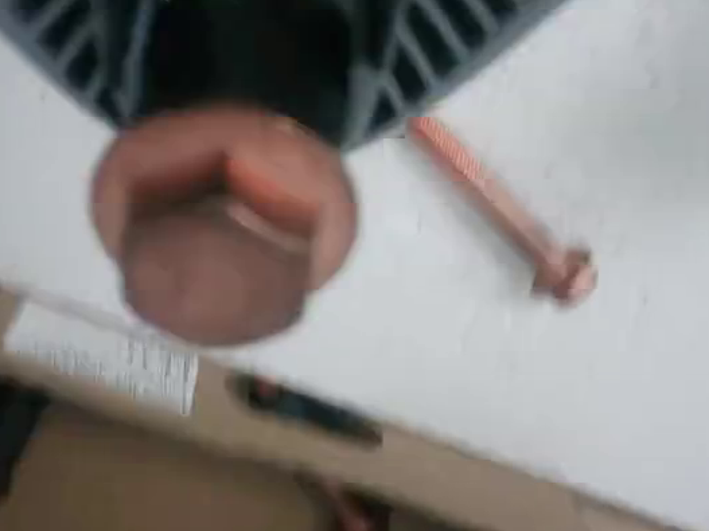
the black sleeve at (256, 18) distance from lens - 8.2cm
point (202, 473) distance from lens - 32.1cm
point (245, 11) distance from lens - 8.2cm
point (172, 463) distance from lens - 32.7cm
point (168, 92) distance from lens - 8.0cm
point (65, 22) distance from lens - 8.0cm
